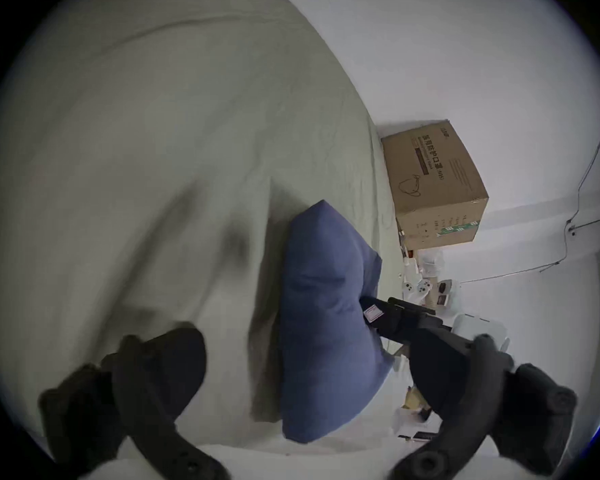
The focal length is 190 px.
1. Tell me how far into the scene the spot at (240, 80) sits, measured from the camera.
about 14.1 cm
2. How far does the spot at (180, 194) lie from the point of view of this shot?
about 9.4 cm
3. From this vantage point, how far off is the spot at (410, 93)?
about 74.9 cm
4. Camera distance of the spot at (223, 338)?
about 10.0 cm
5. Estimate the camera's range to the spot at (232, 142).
about 12.9 cm
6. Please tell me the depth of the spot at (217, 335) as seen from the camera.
about 9.7 cm
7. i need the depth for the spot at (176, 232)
about 8.9 cm
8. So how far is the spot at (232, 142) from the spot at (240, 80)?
about 8.4 cm
